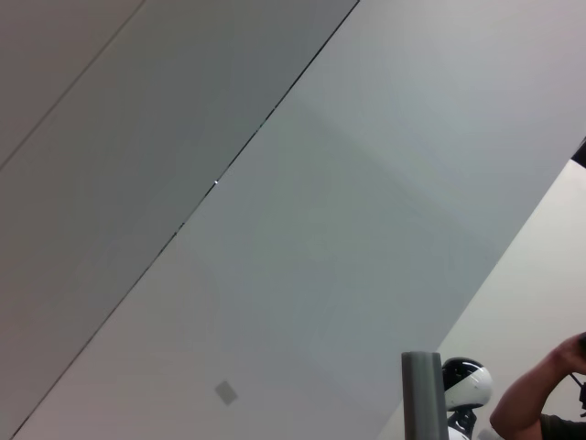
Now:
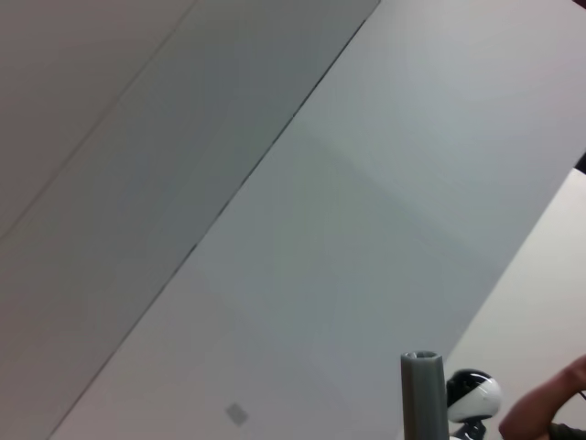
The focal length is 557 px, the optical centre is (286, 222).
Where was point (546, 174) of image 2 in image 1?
[548, 155]
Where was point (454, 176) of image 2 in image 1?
[455, 154]
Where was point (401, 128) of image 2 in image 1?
[401, 104]
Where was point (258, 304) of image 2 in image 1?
[250, 282]
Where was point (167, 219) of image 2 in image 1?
[156, 189]
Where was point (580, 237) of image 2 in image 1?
[575, 229]
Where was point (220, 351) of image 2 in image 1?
[209, 328]
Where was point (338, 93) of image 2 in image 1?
[337, 66]
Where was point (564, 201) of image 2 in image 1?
[560, 192]
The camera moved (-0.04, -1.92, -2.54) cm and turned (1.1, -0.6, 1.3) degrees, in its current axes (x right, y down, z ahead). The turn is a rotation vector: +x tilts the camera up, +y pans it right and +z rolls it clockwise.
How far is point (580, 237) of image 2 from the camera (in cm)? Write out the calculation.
Match in image 1: (575, 229)
Lens distortion: small
Corrected for the turn = (575, 229) rotated by (-1.1, 0.6, -1.3) degrees = (583, 233)
Disparity in y = 233 - 237 = -4 px, too small to triangulate
Estimated depth ≈ 259.6 cm
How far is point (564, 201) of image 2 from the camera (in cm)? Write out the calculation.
Match in image 1: (560, 192)
Lens distortion: small
Corrected for the turn = (560, 192) rotated by (-1.1, 0.6, -1.3) degrees = (566, 196)
Disparity in y = 196 - 201 = -5 px, too small to triangulate
Estimated depth ≈ 263.6 cm
